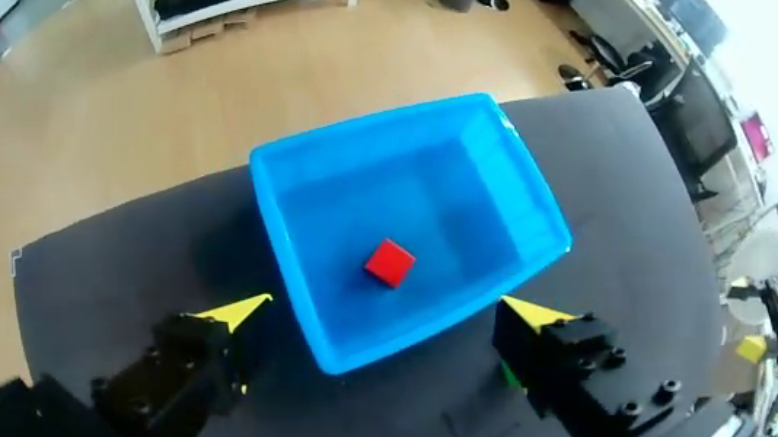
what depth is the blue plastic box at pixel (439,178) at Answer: Roughly 31 cm from the viewpoint.
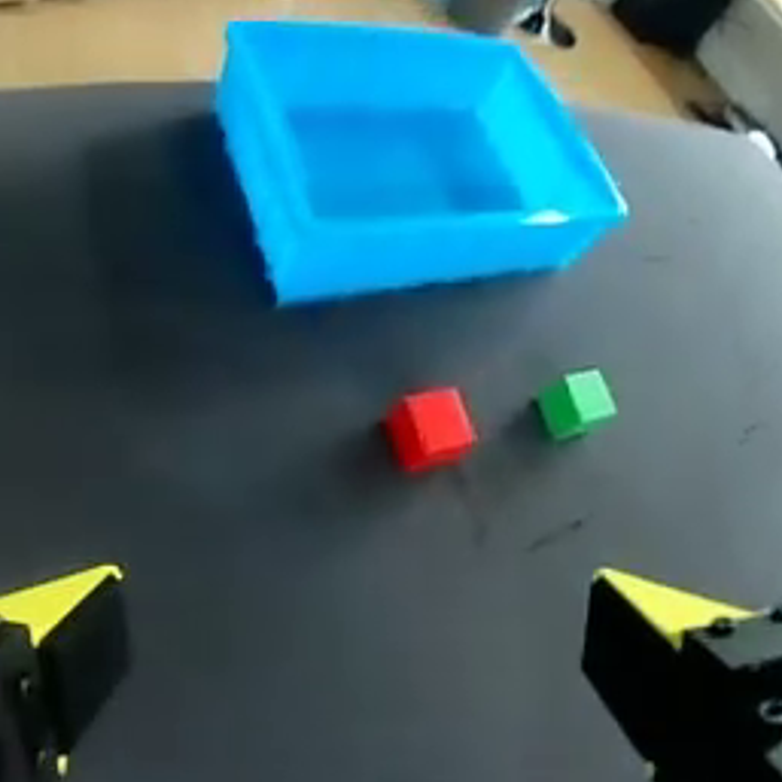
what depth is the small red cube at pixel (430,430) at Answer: Roughly 30 cm from the viewpoint.
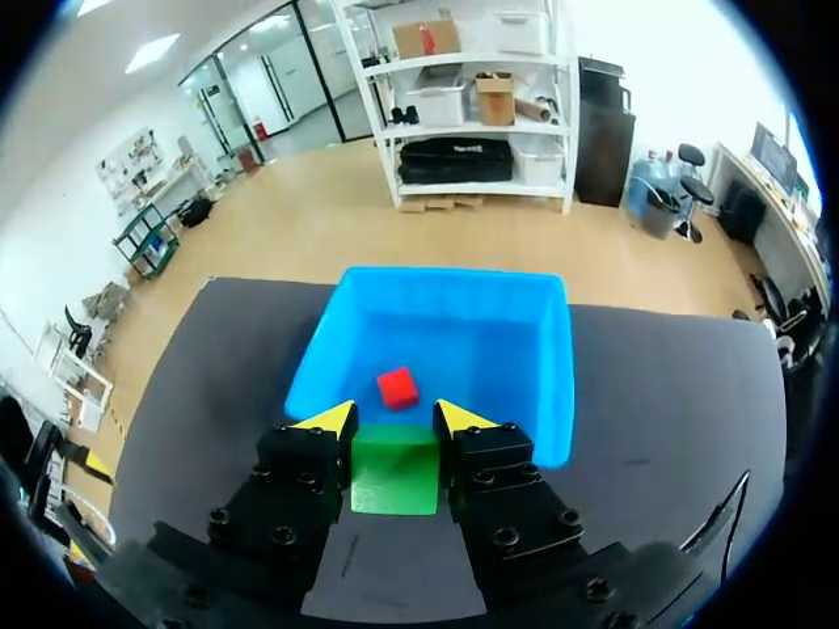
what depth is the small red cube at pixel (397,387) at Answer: Roughly 24 cm from the viewpoint.
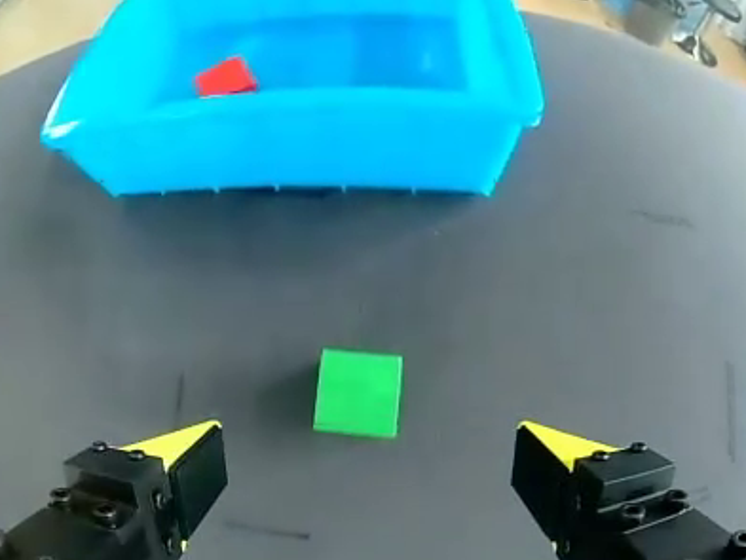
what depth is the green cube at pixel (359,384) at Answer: Roughly 14 cm from the viewpoint.
